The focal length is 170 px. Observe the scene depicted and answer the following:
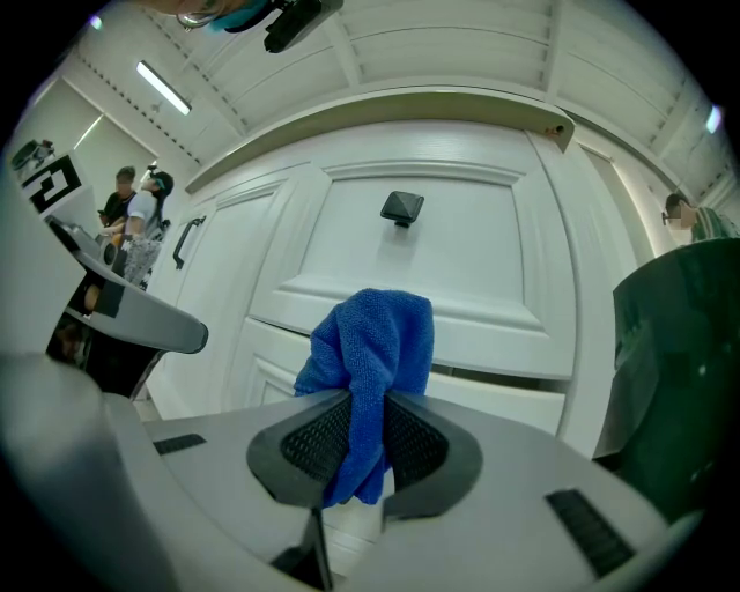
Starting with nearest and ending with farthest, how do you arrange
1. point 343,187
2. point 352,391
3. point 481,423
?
point 481,423 → point 352,391 → point 343,187

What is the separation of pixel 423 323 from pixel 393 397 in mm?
47

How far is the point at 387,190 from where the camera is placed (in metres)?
0.159

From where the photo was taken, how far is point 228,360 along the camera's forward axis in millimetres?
153

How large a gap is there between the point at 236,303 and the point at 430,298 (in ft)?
0.649

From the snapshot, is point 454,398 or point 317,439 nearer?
point 317,439

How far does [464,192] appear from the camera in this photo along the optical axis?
0.137 meters

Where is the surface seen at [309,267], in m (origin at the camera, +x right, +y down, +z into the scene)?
(-0.056, -0.034, 0.158)

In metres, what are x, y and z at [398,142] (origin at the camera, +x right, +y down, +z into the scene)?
(0.036, -0.198, 0.169)

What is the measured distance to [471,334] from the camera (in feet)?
0.347

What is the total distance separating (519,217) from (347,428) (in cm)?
21.0

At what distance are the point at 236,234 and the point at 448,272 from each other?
0.941 ft

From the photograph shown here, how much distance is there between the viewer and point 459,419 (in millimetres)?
62

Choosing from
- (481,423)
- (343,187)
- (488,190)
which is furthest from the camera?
(343,187)

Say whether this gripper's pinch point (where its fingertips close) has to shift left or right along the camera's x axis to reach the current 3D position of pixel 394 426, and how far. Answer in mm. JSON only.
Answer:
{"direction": "right", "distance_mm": 21}

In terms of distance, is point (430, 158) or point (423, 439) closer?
point (423, 439)

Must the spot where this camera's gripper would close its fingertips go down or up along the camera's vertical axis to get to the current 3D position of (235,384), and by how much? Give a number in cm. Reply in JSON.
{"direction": "down", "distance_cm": 3.0}

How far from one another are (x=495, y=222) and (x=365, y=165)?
0.147m

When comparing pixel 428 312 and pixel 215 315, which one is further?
pixel 215 315

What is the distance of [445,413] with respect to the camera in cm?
6.8

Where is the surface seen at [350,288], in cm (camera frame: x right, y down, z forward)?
(-1.5, -1.2, 13.8)

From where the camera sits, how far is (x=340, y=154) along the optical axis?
18.7cm

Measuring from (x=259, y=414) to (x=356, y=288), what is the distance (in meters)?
0.104

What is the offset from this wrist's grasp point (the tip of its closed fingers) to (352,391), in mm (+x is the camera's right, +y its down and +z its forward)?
(-3, -1, -10)

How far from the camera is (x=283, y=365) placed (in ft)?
0.437

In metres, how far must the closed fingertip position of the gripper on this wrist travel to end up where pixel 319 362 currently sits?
0.029

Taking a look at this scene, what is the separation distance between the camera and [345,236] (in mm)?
157
